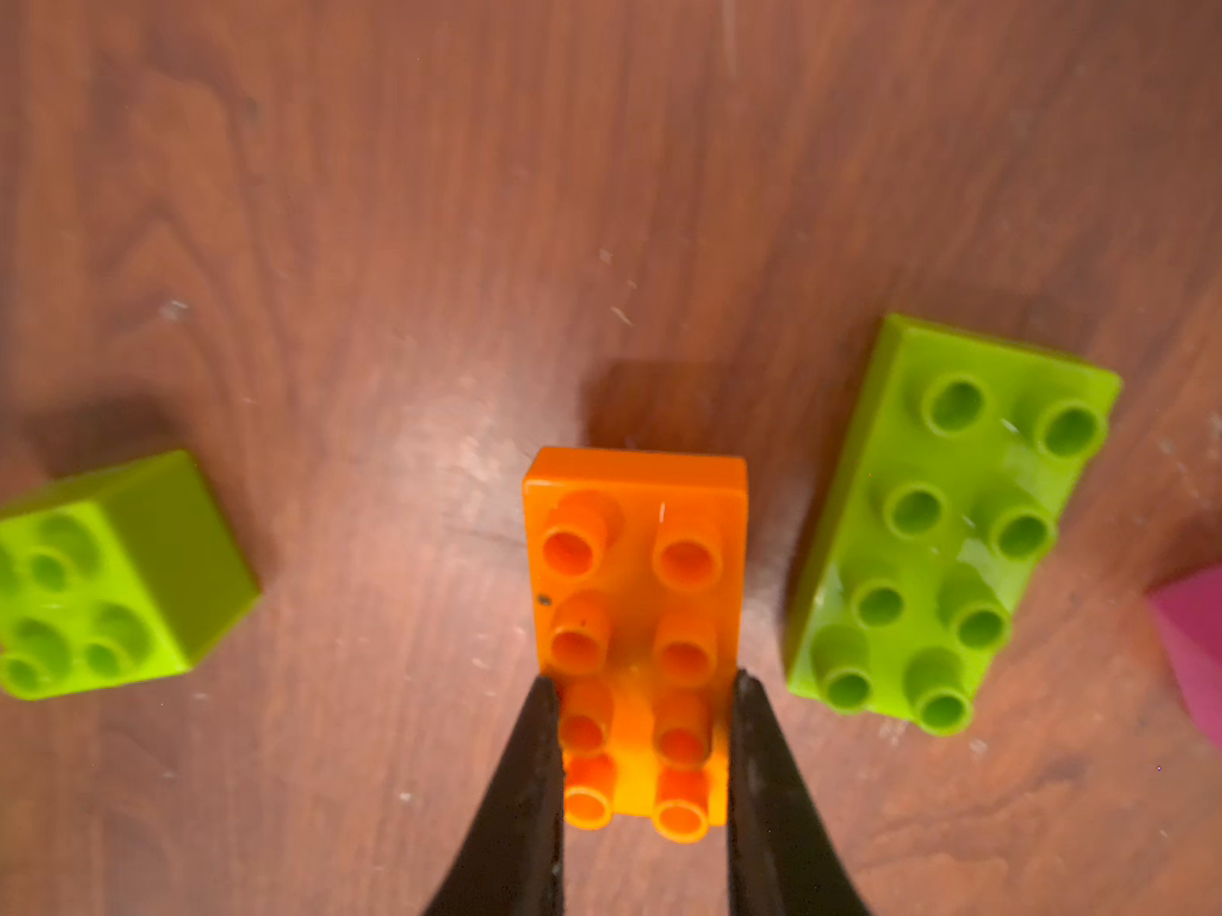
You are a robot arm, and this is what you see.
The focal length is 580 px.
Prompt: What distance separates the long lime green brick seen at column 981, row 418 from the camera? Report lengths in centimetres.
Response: 8.2

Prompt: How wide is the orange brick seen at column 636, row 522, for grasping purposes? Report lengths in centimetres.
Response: 3.1

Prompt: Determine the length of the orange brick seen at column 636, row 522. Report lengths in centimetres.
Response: 6.1

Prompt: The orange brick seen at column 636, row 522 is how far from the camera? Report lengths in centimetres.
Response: 8.5

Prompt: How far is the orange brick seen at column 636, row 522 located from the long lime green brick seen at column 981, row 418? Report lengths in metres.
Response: 0.051

